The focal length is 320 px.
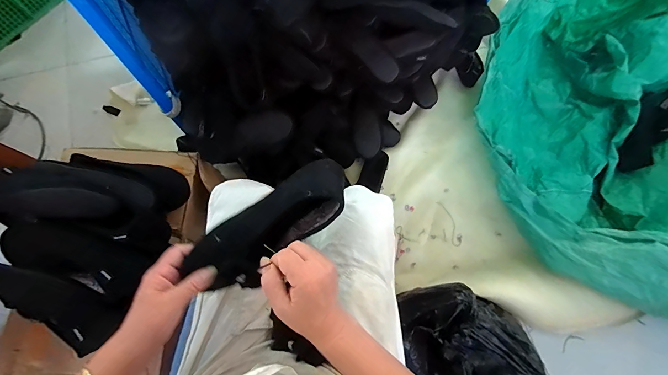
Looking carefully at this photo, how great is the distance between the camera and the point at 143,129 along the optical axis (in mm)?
1062

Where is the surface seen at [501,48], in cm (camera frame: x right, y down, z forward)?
(54.7, -45.4, 104.2)

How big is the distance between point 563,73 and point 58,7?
188.6 cm

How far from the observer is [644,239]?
820 mm

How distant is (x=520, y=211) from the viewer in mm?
904

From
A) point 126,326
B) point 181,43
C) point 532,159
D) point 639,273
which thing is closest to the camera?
point 126,326

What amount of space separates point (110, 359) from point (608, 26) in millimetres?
1684

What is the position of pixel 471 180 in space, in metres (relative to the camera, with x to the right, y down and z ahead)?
(0.455, -0.025, 1.052)

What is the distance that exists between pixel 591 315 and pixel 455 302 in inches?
21.23

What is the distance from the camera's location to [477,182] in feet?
3.457

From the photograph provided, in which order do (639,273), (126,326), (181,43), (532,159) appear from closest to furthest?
(126,326) → (181,43) → (639,273) → (532,159)

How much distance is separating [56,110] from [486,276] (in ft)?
4.957

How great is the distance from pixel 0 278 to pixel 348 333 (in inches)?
22.85

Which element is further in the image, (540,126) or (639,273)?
(540,126)

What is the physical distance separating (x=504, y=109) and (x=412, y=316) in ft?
2.459

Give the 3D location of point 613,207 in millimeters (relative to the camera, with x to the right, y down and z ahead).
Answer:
(868, 61, 991)

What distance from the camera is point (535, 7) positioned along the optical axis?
1.040 m

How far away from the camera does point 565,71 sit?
1.129 metres

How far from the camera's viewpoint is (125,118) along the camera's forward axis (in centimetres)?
105.6

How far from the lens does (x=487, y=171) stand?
105.8 centimetres

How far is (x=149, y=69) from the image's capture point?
728mm

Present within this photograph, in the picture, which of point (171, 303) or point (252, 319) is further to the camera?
point (252, 319)

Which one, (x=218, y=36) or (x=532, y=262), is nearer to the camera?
(x=218, y=36)
